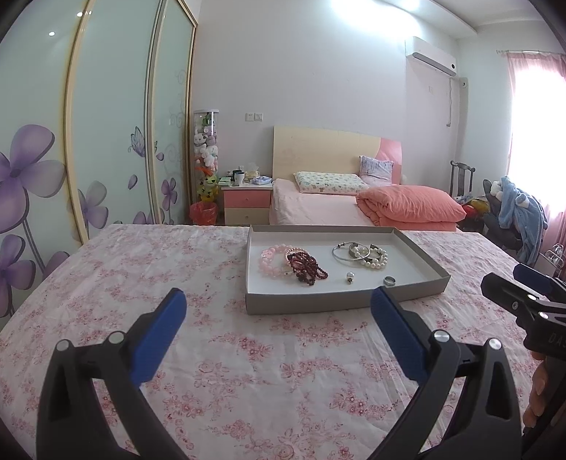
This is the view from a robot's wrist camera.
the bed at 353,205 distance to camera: 1.70 meters
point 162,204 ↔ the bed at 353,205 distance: 1.50 meters
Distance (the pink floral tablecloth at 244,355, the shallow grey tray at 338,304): 0.13 meters
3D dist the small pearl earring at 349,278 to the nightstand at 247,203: 1.78 meters
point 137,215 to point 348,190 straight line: 1.68 meters
